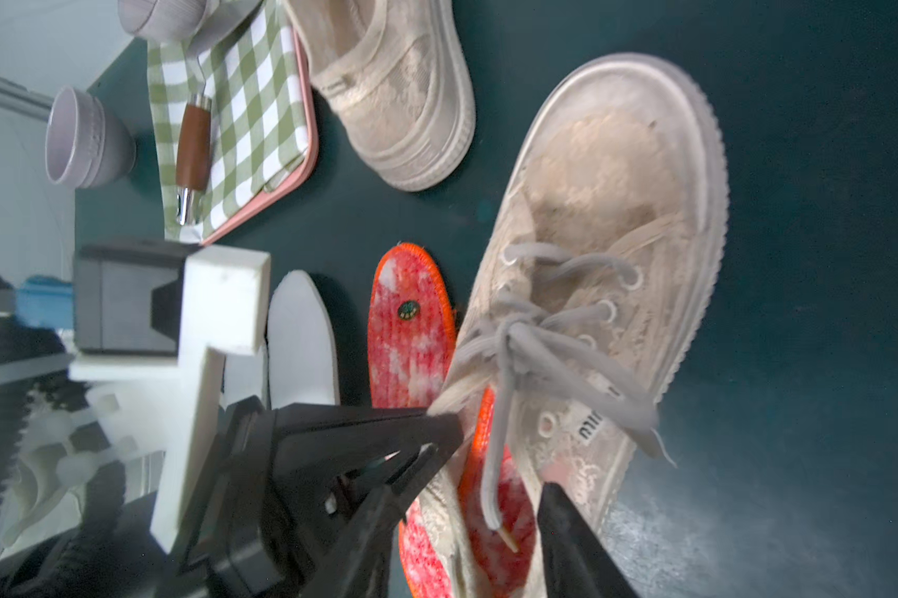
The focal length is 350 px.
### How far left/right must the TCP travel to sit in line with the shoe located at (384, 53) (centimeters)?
left 3.8

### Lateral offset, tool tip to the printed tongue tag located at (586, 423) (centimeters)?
right 5.0

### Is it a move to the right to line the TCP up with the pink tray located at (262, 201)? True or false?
False

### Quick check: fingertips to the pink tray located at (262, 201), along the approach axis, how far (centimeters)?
26.5

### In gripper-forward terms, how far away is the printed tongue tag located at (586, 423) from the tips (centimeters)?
4.0

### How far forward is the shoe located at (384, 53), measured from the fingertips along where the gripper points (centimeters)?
15.3

